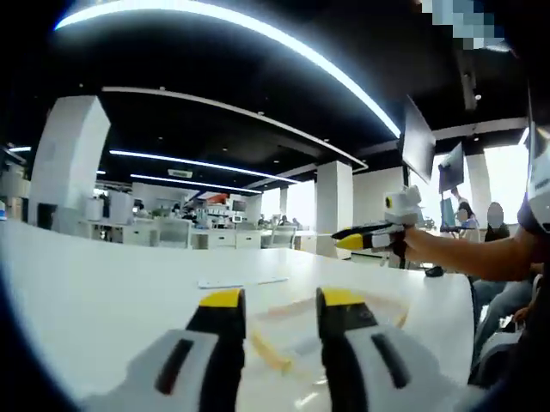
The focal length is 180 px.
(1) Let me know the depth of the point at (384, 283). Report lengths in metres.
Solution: 0.48
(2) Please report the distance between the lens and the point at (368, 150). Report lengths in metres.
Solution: 4.12
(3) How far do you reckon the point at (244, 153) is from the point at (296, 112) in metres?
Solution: 2.05
